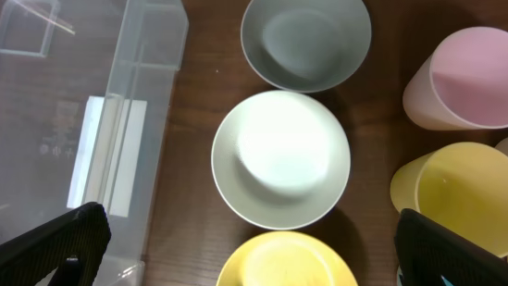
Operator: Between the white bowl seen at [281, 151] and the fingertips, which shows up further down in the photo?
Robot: The fingertips are further down in the photo.
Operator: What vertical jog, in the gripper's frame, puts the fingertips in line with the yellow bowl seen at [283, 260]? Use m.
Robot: Go 0.167m down.
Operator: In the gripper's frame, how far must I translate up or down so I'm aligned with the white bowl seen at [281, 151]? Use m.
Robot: It's 0.082m down.
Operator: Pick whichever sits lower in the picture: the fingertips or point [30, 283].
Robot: In the picture, point [30, 283] appears lower than the fingertips.
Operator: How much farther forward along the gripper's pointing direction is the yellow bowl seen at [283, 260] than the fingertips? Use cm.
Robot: Approx. 13.1cm.
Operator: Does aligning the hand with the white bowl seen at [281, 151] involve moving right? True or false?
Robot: True.
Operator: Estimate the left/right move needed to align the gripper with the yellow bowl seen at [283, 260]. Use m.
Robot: Should be 0.034m right.
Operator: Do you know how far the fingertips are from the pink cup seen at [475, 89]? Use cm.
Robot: Roughly 27.8cm.
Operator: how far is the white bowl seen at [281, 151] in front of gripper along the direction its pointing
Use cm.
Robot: I'd say 19.0cm.
